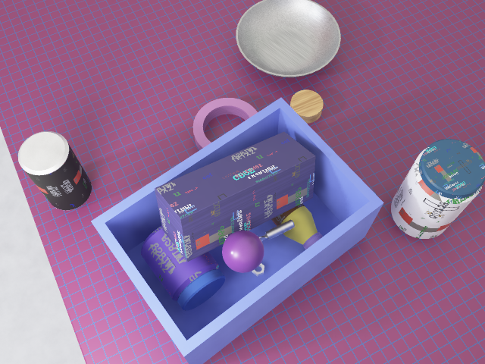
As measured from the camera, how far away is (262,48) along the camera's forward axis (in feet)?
3.00

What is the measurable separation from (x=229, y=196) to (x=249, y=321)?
168mm

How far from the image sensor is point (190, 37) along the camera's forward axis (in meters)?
0.93

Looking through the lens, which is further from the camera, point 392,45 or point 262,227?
point 392,45

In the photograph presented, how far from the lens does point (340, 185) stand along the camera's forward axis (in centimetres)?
70.0

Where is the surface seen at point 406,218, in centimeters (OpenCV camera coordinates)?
(22.5, 4.9, 72.8)

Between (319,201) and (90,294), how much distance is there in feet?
1.15

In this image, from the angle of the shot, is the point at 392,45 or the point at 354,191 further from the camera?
the point at 392,45

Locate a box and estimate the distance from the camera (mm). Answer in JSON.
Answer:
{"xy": [235, 194], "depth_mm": 626}

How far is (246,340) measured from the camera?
700mm

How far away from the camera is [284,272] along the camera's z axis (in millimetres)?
617

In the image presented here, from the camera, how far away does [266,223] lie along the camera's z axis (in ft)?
2.53

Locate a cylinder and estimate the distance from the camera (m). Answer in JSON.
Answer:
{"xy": [307, 105], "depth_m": 0.841}

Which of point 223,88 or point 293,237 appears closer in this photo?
point 293,237

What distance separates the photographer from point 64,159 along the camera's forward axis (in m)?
0.69

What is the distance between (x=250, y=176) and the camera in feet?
2.13

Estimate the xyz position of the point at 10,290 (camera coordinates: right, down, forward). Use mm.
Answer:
(-699, 325, 1597)

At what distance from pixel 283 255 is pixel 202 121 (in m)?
0.24

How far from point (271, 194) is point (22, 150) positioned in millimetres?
329
